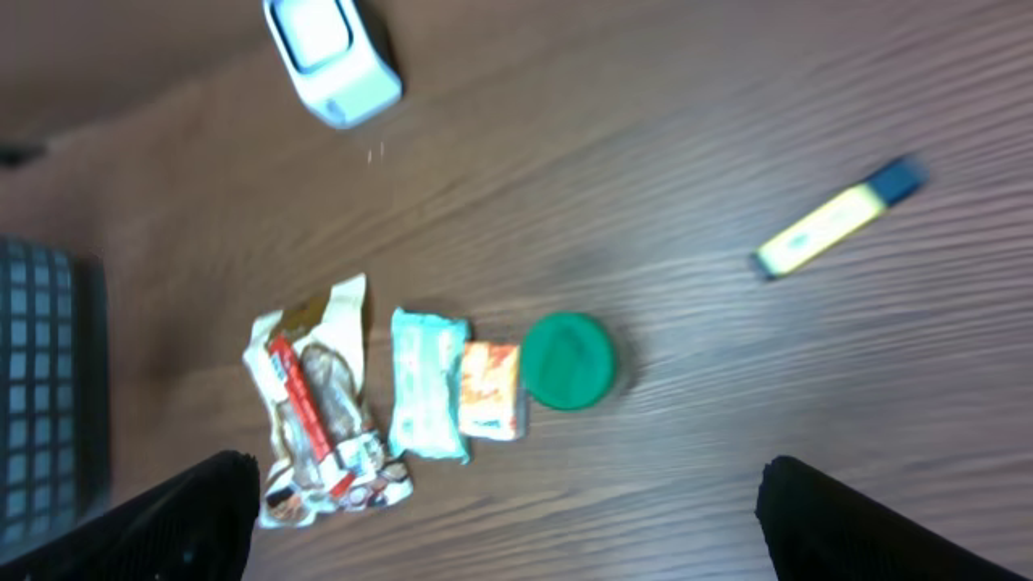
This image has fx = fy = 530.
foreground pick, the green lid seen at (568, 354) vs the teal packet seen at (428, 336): the green lid
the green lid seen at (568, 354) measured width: 64 mm
